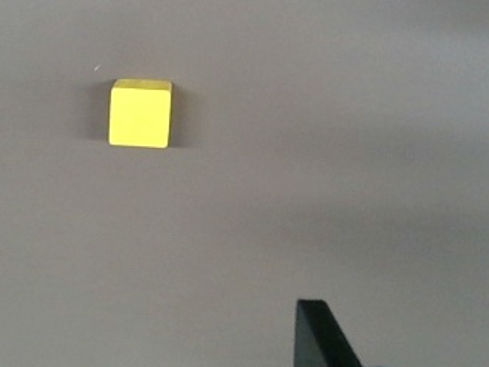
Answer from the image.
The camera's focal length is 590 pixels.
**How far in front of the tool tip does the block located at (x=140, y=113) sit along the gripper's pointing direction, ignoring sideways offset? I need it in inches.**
Estimated 12.9 in.

